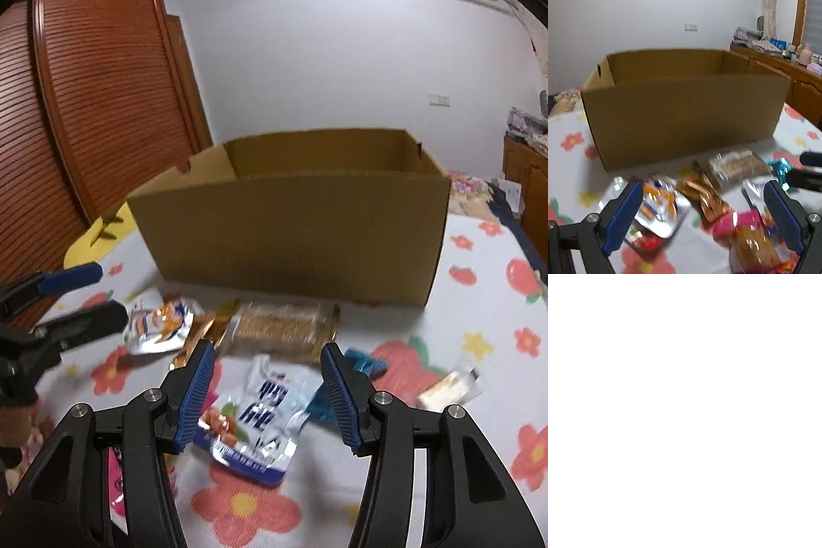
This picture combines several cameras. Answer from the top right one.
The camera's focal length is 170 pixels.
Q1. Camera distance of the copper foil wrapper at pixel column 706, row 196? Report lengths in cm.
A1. 18.4 cm

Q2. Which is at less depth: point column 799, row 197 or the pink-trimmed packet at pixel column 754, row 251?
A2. the pink-trimmed packet at pixel column 754, row 251

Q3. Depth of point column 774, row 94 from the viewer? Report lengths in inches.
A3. 9.5 in

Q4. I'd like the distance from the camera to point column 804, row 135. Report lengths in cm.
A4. 31.4 cm

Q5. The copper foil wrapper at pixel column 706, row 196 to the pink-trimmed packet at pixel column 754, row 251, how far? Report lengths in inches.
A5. 3.3 in

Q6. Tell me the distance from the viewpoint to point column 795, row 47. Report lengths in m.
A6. 1.437 m

